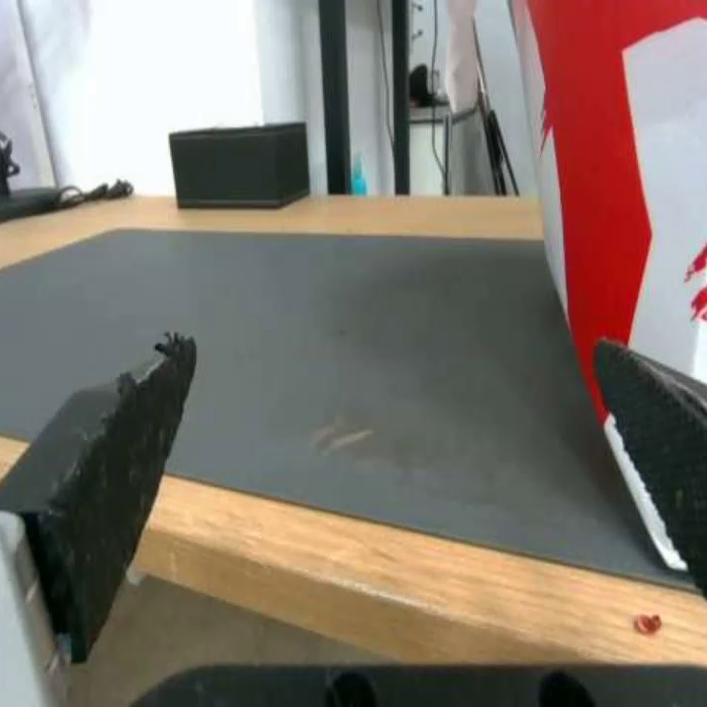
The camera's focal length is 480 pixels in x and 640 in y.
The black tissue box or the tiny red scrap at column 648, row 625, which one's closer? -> The tiny red scrap.
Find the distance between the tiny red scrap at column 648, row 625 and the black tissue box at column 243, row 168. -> About 732 millimetres.
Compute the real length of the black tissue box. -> About 227 millimetres.
